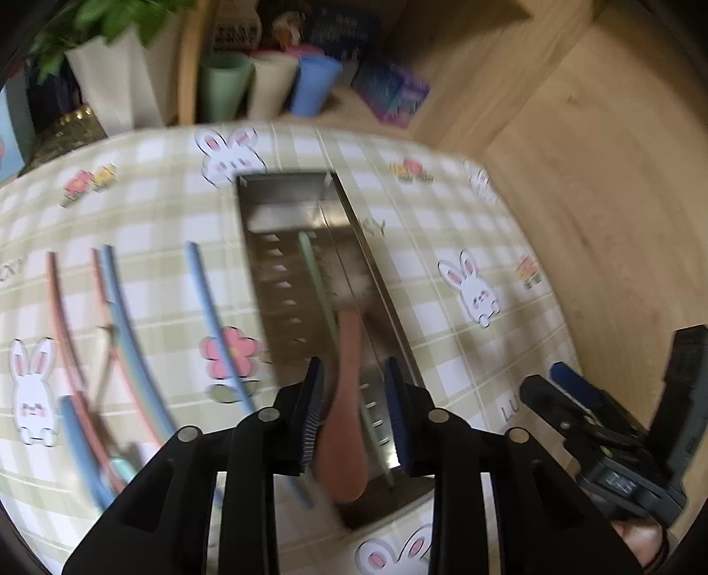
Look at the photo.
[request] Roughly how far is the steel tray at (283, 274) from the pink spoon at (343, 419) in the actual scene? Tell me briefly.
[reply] Looks like 12.4 centimetres.
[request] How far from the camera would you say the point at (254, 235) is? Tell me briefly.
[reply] 22.5 centimetres from the camera.
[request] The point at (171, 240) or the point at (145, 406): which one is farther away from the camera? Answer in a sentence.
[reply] The point at (171, 240) is more distant.
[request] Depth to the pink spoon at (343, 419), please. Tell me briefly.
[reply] Looks like 17.5 centimetres.
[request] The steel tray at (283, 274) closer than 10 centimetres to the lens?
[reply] No.
